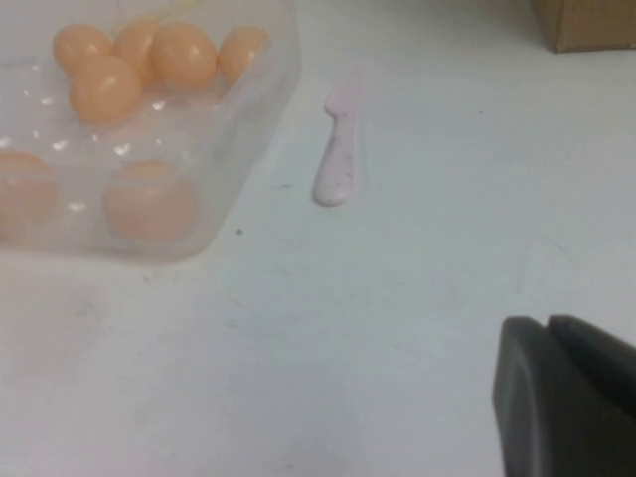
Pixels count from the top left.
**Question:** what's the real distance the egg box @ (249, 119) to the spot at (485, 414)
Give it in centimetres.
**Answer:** 22.2 cm

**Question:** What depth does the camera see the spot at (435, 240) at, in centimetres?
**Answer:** 31.7 cm

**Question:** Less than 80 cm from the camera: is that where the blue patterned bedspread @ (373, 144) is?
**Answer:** I don't see a blue patterned bedspread.

